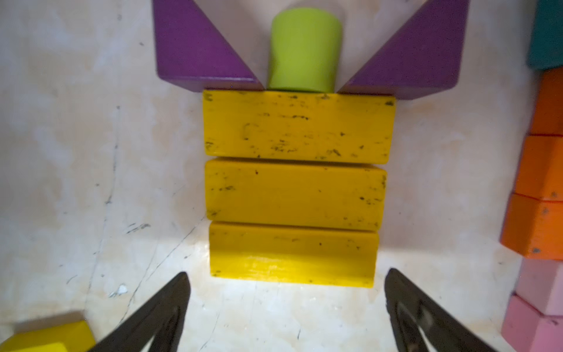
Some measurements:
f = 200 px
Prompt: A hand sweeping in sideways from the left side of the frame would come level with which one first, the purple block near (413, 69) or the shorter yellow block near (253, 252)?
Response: the shorter yellow block

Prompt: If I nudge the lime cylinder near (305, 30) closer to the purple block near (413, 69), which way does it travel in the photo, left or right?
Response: right

